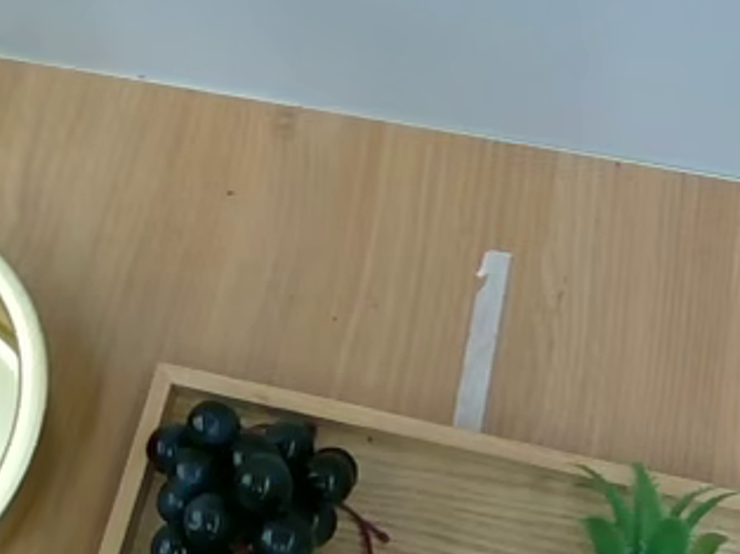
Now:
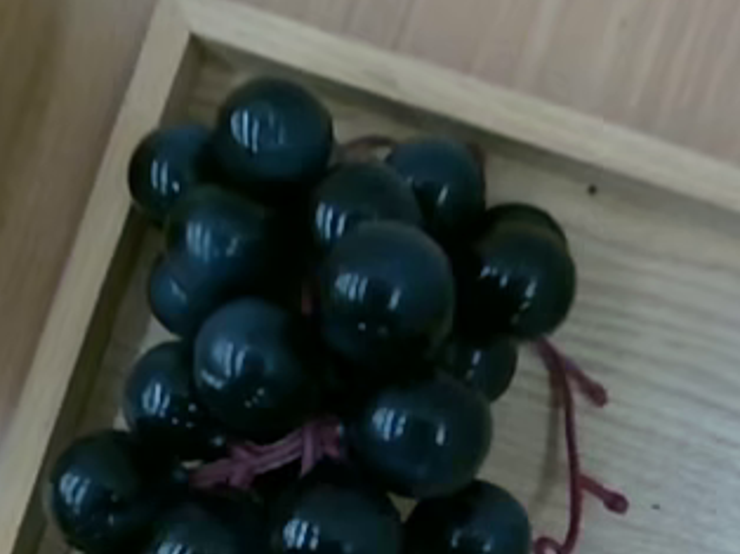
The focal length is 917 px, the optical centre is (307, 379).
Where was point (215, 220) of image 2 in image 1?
[189, 462]
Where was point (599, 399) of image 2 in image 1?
[384, 539]
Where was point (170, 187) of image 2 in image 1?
[167, 452]
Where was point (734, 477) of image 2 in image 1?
out of view
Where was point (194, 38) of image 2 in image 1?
[173, 386]
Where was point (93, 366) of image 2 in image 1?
[128, 549]
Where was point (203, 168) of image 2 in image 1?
[182, 441]
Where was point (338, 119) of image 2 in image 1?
[242, 416]
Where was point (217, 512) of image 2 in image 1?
out of view
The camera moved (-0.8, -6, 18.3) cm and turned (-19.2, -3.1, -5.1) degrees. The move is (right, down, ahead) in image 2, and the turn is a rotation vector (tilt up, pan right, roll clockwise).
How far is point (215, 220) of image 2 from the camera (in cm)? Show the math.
In image 1: (189, 462)
Lens distortion: small
Corrected for the turn = (189, 462) rotated by (19.2, 3.1, 5.1) degrees = (244, 142)
Shift in y = 142 - 220 = -78 px
Pixels from centre = 142 - 379 = -237 px
Depth = (focal length * move down - pixels from centre * move ahead) / shift = (917 * (-6) - (-237) * 18.3) / (-78) = (-5502 - (-4337.1)) / (-78) = -1164.9 / (-78) = 14.9 cm
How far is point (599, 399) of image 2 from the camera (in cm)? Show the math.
In image 1: (384, 539)
Lens distortion: small
Corrected for the turn = (384, 539) rotated by (19.2, 3.1, 5.1) degrees = (434, 238)
Shift in x = 434 - 599 = -165 px
Pixels from centre = 434 - 307 = 127 px
Depth = (focal length * move right - pixels from centre * move ahead) / shift = (917 * (-0.8) - 127 * 18.3) / (-165) = (-733.6 - 2324.1) / (-165) = -3057.7 / (-165) = 18.5 cm
